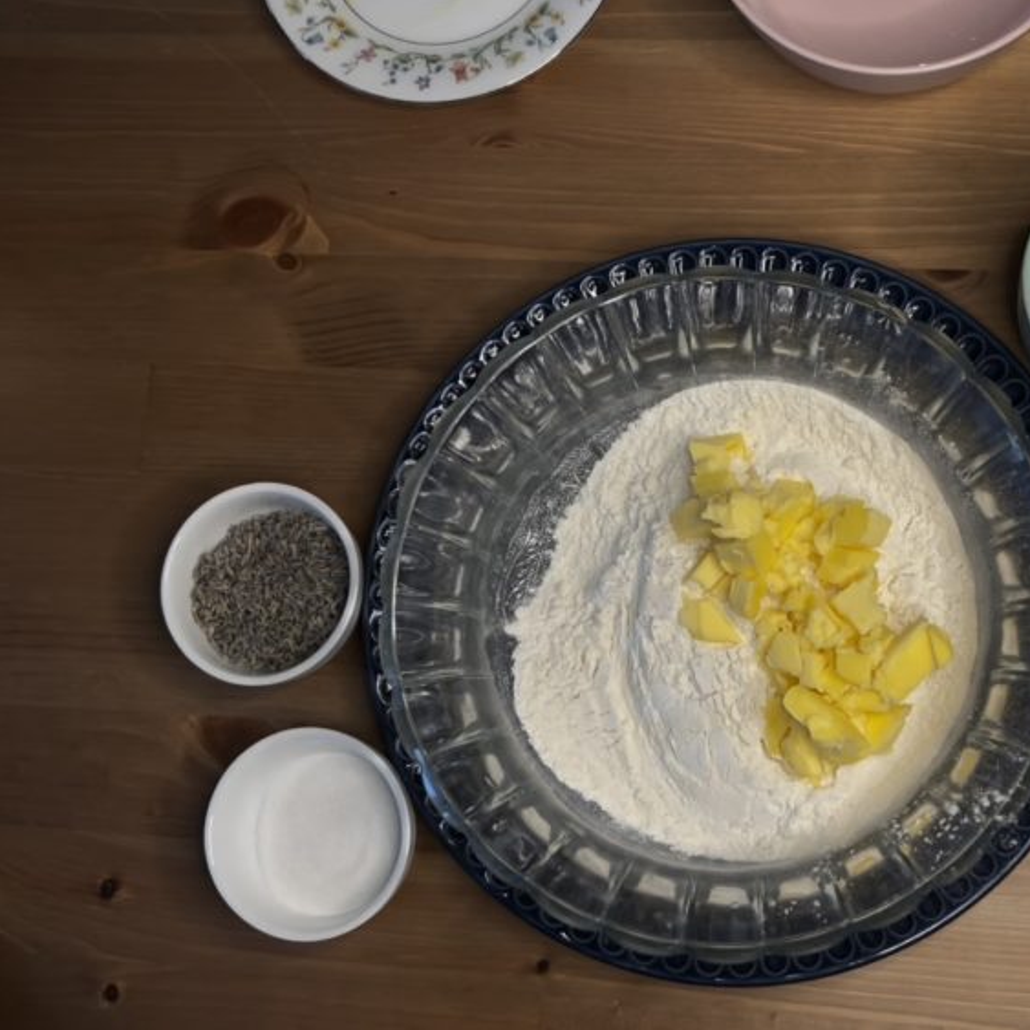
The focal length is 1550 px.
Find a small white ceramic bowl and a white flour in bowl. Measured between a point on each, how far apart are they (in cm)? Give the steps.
Small white ceramic bowl: pixel (341, 798), depth ≈ 60.6 cm
White flour in bowl: pixel (701, 696), depth ≈ 57.0 cm
Difference across the image ≈ 14.6 cm
Depth difference = 60.6 - 57.0 = 3.6 cm
Straight-line distance = √(difference across the image² + depth difference²) = √(14.6² + 3.6²) = 15.0 cm
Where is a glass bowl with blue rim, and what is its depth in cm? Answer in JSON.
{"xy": [527, 489], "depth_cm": 62.8}
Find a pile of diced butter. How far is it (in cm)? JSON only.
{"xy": [800, 608], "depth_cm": 56.0}
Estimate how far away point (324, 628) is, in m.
0.602
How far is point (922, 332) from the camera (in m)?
0.582
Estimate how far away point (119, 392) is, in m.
0.653
